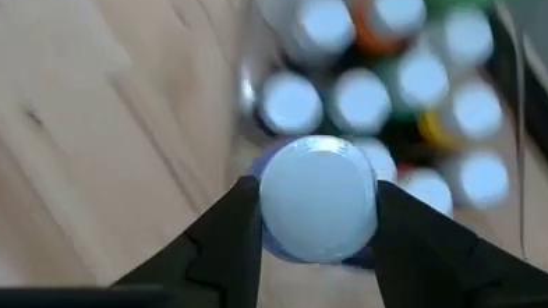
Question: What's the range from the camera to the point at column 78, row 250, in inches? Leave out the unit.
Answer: 12

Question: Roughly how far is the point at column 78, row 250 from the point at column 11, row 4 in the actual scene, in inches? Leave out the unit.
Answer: 7

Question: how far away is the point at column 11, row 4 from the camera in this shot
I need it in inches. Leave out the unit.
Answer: 12

